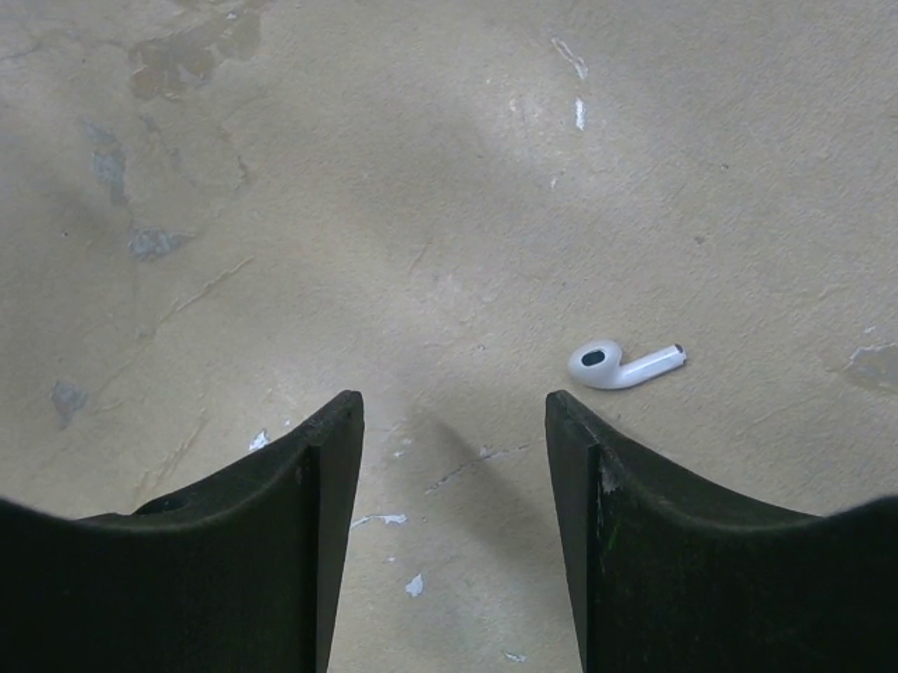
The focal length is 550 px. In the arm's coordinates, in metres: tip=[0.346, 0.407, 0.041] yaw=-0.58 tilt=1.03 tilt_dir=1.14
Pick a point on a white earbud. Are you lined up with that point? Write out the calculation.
White earbud: pixel (594, 363)
Spot straight below the gripper: (473, 403)
Gap right in the image ≈ 0.037 m
Gap up in the image ≈ 0.011 m
Image right, in the arm's axes = (cos(yaw), sin(yaw)) = (cos(-0.58), sin(-0.58)) = (0.836, -0.548)
Image up, in the arm's axes = (-sin(yaw), cos(yaw)) = (0.548, 0.836)
Move = gap right · image right + gap up · image up = 0.037 · (0.836, -0.548) + 0.011 · (0.548, 0.836) = (0.037, -0.011) m
Target = tip + move = (0.346, 0.407) + (0.037, -0.011) = (0.383, 0.396) m
Distance to move = √(0.037² + (-0.011)²) = 0.039 m
Lined up (within 0.02 m)? 0.039 ≥ 0.02, so no
